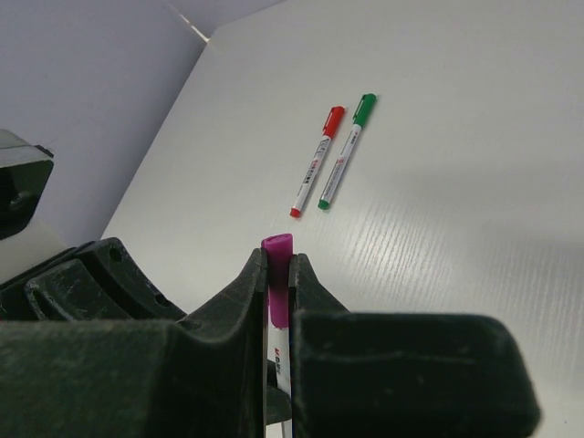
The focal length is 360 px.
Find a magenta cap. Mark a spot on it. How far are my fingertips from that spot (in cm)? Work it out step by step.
Where the fingertips would meet: pixel (291, 257), depth ≈ 14.9 cm
Magenta cap: pixel (278, 245), depth ≈ 14.2 cm
Forward = object depth - fingertip depth = 14.2 - 14.9 = -0.7 cm
Right of the fingertips ≈ -0.5 cm
Down from the fingertips ≈ -0.5 cm
Distance = √(forward² + right² + down²) = √((-0.7)² + (-0.5)² + (-0.5)²) = 1.0 cm
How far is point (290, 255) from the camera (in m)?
0.143
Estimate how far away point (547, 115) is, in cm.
27.7
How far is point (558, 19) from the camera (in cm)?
30.6
